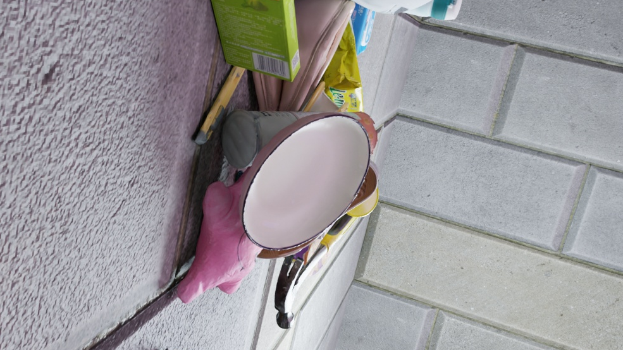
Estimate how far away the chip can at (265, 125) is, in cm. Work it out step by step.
Edge pixels: (222, 142), (372, 119)
True span across the view ≈ 19.8 cm
Span in pixels = √((372 - 222)² + (142 - 119)²) = 152 px
Focal length ≈ 580 px
Depth = focal length · true span / span in pixels = 580 · 19.8 / 152 = 75.6 cm
